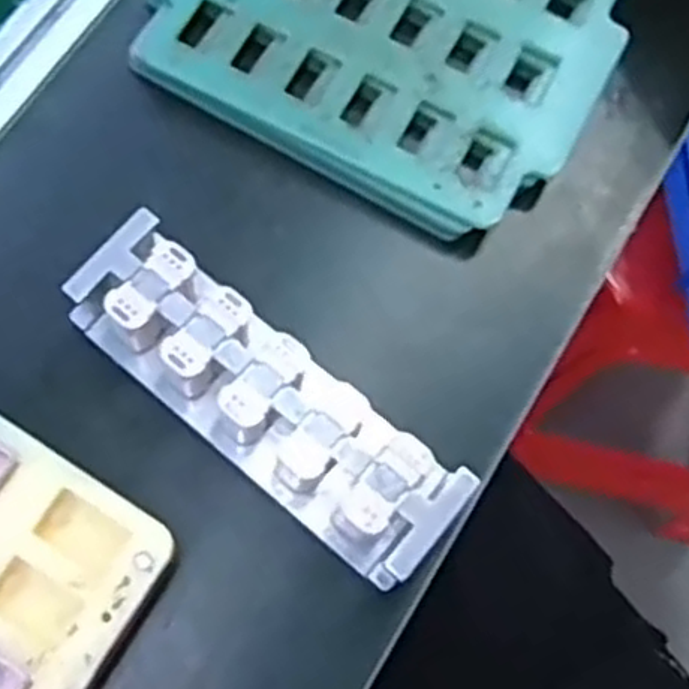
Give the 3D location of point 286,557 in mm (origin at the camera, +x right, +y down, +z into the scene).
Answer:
(-28, 96, 431)

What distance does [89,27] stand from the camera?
0.498 metres

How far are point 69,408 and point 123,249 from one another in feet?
0.258

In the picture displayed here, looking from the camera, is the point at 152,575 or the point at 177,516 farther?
the point at 177,516

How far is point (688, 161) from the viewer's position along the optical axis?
719 millimetres

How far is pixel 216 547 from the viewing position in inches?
16.96

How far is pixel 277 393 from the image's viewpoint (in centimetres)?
40.1

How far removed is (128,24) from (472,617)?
375 mm

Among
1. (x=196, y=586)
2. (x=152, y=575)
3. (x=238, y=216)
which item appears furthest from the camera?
(x=238, y=216)

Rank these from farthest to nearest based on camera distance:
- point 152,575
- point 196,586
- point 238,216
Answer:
point 238,216, point 196,586, point 152,575

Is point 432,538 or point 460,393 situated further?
point 460,393

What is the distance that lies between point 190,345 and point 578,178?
0.228 metres

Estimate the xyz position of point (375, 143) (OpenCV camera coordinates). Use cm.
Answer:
(1.4, -10.0, 47.0)

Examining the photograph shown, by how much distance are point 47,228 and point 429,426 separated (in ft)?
0.685

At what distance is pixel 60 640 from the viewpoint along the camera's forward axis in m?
0.357

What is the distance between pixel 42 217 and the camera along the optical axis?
0.456 meters

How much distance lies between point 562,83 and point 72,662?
1.180 feet

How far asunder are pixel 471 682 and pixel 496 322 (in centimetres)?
20.0

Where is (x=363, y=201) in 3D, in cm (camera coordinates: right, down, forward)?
(0.8, -7.3, 48.0)

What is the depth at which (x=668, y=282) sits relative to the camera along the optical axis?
2.535ft

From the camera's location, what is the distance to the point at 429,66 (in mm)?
490

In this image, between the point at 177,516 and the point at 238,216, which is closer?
the point at 177,516

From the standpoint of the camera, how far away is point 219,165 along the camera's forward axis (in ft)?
1.574
